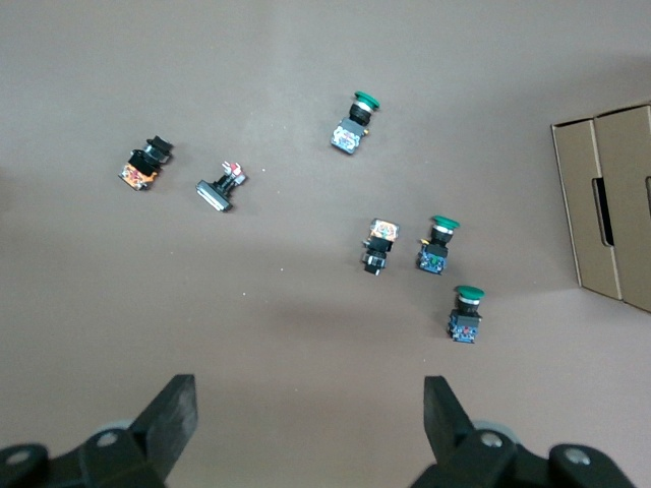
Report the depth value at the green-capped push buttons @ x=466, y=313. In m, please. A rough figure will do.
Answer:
Looks like 0.57 metres.
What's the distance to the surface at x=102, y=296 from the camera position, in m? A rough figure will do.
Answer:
It's 0.58 metres away.
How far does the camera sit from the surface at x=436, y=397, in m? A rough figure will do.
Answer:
About 0.13 metres.
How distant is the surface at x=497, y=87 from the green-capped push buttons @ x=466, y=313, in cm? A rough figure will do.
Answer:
About 32 centimetres.
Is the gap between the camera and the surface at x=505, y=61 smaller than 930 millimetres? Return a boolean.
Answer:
true
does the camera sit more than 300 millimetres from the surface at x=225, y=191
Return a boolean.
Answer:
true
